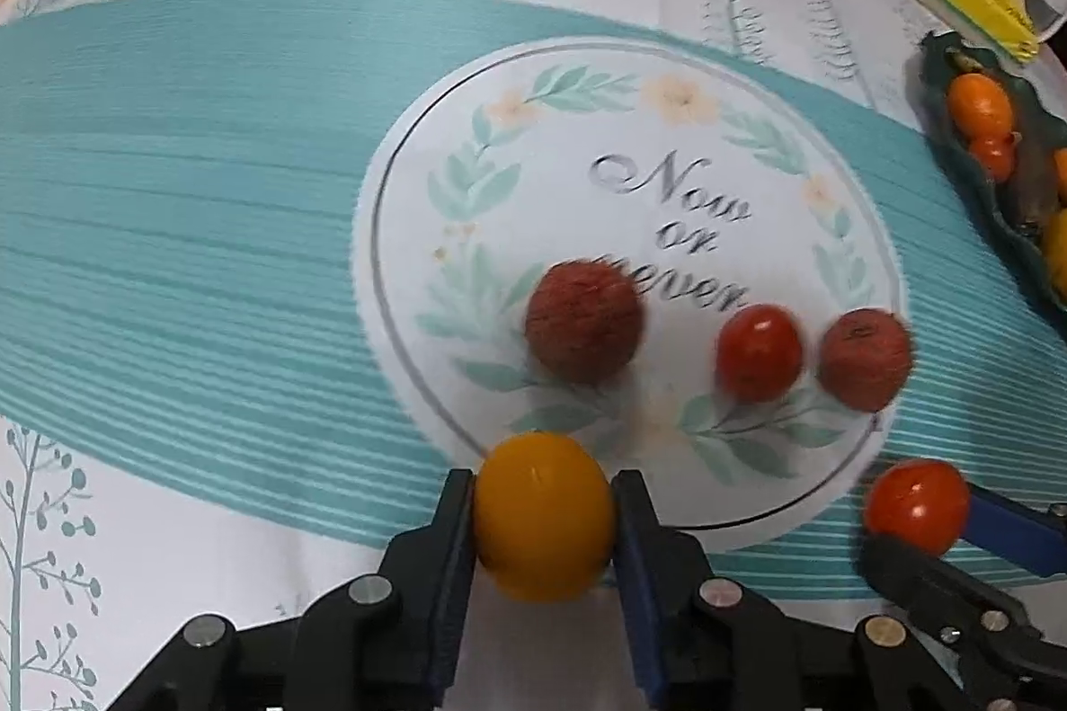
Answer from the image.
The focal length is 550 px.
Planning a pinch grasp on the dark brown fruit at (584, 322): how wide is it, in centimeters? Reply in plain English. The real width of the dark brown fruit at (584, 322) is roughly 2.9 cm.
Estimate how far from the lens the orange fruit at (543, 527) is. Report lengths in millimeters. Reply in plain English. In camera coordinates, the orange fruit at (543, 527) has a depth of 101 mm.
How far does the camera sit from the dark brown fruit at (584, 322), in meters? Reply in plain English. The estimated depth of the dark brown fruit at (584, 322) from the camera is 0.130 m.
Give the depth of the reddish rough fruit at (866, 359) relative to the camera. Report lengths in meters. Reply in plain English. The camera is separated from the reddish rough fruit at (866, 359) by 0.141 m.
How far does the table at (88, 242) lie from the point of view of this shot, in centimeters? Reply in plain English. The table at (88, 242) sits 14.6 cm from the camera.
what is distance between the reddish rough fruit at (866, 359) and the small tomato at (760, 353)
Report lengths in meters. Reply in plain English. The actual distance between the reddish rough fruit at (866, 359) and the small tomato at (760, 353) is close to 0.037 m.
